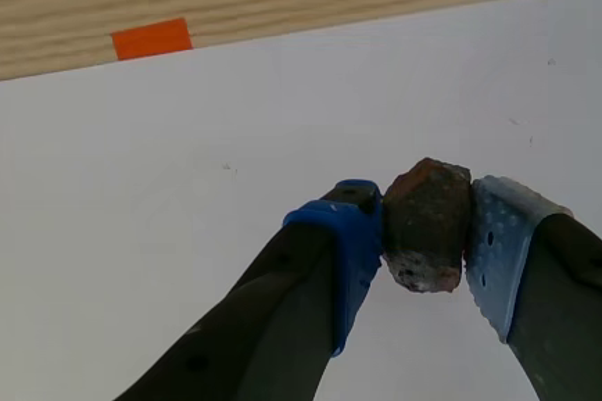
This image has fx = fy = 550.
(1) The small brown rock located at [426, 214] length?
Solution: approximately 1.4 inches
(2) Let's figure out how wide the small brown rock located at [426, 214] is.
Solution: approximately 0.9 inches
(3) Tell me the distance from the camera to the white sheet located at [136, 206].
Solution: approximately 5.7 inches
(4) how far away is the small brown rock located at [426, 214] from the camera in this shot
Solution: approximately 5.4 inches
